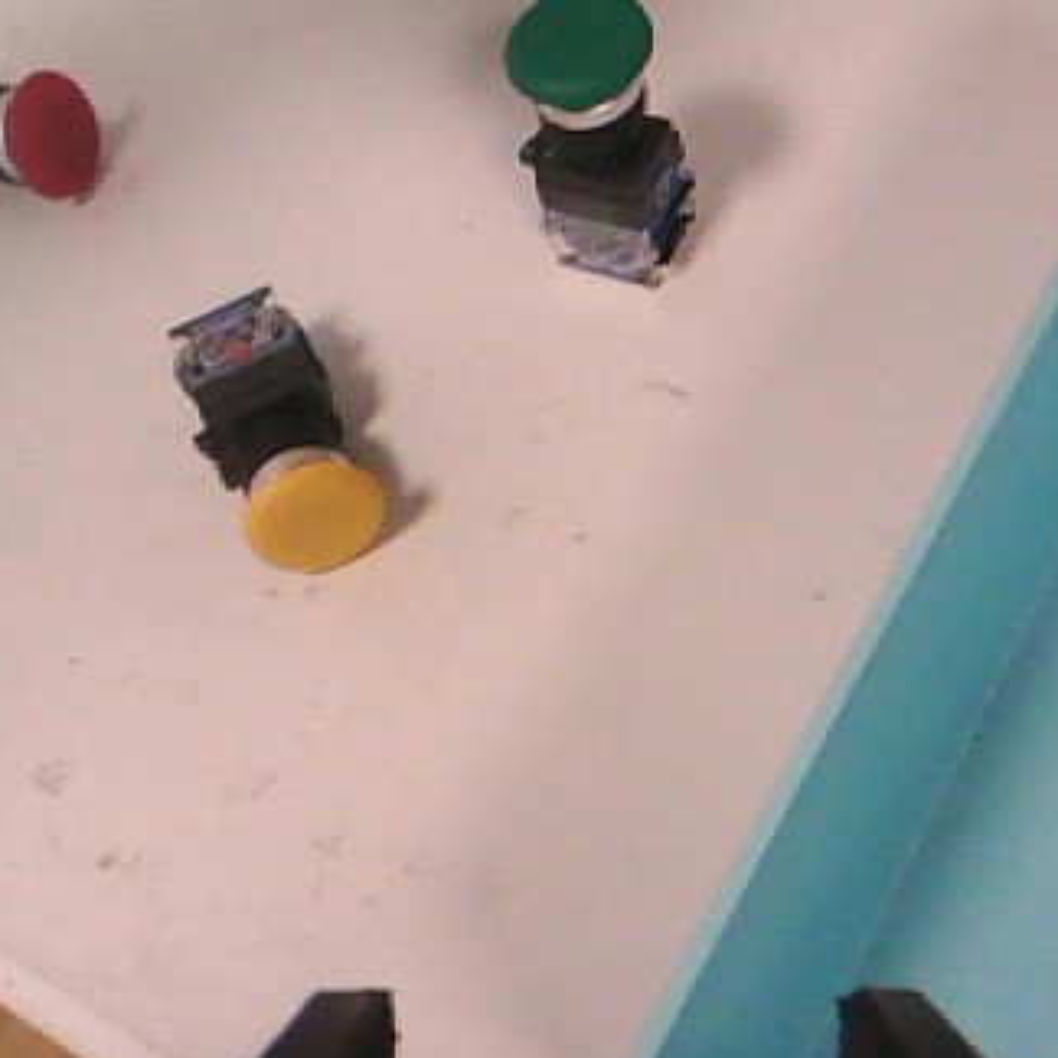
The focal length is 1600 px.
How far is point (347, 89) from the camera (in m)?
0.511
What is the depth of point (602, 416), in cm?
44.8
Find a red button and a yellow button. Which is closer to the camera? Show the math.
Red button: at (47, 122), depth ~ 50.2 cm
Yellow button: at (315, 514), depth ~ 42.3 cm
Compare the depths: 42.3 < 50.2
Closer to the camera: yellow button
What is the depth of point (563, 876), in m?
0.393
